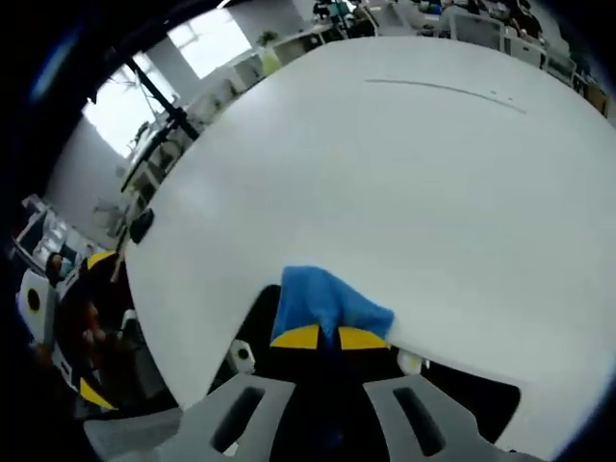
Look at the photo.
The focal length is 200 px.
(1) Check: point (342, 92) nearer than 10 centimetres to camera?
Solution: No.
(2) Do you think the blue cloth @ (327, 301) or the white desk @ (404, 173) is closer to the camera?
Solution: That would be the blue cloth.
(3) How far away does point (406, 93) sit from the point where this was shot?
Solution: 23.5 centimetres from the camera.
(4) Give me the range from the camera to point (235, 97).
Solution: The depth is 331.4 centimetres.
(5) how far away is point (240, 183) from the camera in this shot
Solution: 25.4 centimetres, roughly.
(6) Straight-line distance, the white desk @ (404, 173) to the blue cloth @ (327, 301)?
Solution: I get 13.5 centimetres.
